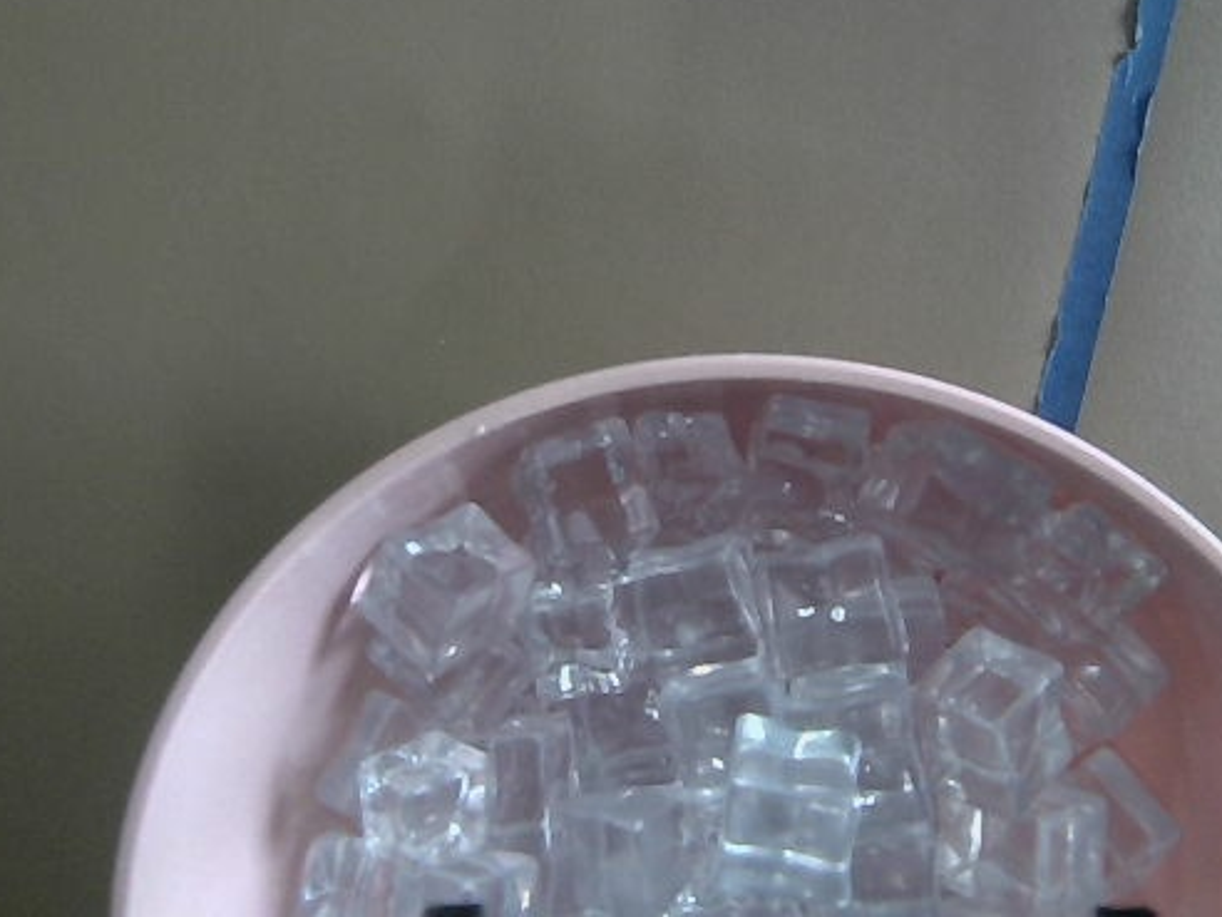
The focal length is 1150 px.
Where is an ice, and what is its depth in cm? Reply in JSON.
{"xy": [791, 818], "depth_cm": 20.9}
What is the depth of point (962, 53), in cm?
26.2
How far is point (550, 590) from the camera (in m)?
0.219
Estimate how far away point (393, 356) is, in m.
0.274
